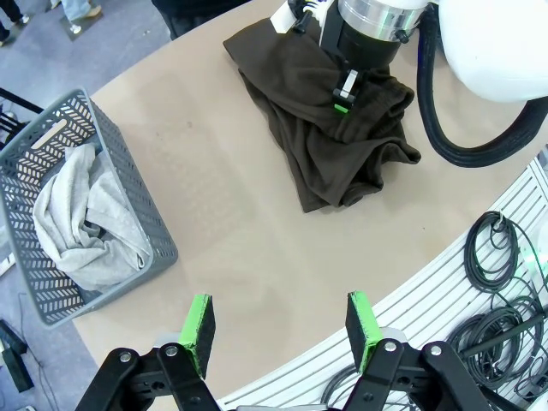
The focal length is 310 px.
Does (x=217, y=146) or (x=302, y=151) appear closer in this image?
(x=302, y=151)

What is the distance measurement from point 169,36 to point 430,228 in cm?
169.9

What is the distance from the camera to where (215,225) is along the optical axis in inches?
18.54

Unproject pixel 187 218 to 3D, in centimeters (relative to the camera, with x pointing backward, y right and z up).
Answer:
(-47.3, -13.4, -1.7)

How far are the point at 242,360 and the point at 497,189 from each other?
53.9 centimetres

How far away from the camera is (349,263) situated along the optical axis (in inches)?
18.05

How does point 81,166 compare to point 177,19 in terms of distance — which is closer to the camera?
point 81,166

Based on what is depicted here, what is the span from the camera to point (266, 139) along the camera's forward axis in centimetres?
48.8

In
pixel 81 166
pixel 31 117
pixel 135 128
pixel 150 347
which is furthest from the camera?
pixel 31 117

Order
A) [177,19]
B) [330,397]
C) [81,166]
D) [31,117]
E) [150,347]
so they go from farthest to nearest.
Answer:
[31,117], [177,19], [330,397], [150,347], [81,166]

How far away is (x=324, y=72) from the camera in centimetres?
41.7

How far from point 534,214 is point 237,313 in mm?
763

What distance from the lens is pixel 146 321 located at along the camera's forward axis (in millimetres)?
452

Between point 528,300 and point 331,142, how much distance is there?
26.04 inches

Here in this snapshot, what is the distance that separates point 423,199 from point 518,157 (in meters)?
0.260

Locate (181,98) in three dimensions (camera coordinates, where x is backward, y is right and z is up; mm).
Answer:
(-504, -162, 192)

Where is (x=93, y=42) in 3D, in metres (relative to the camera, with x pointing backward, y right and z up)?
(-1.544, -1.150, 1.058)

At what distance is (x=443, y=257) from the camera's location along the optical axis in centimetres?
59.2

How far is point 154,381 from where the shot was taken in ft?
0.295

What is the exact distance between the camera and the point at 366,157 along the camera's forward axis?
0.394 metres

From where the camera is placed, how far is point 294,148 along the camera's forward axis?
17.84 inches

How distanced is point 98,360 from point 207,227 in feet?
1.053

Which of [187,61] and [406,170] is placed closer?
[406,170]
